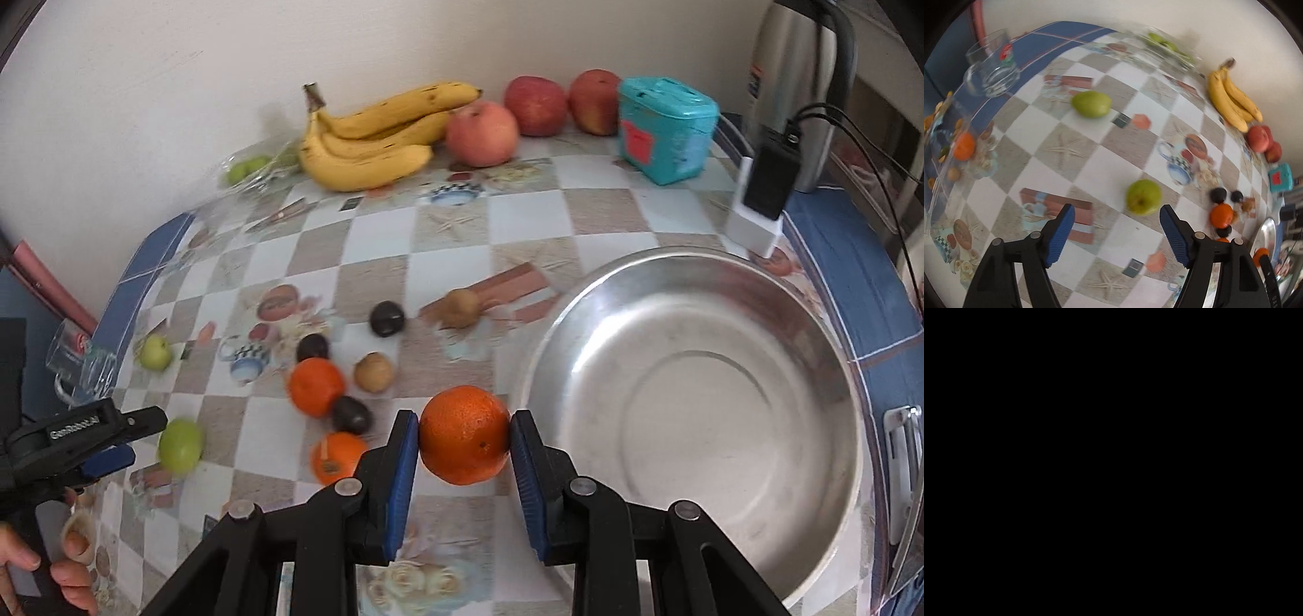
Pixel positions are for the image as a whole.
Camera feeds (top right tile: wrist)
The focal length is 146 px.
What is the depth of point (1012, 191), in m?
0.148
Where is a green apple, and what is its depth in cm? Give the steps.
Position in the image: (1144, 196)
Edges: (1143, 178), (1143, 215)
Size in pixels = 215 - 178 = 37 px
True size: about 4.1 cm
Depth = focal length * true size / size in pixels = 146 * 4.1 / 37 = 16.2 cm
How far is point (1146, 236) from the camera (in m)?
0.165
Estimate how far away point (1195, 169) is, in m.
0.208
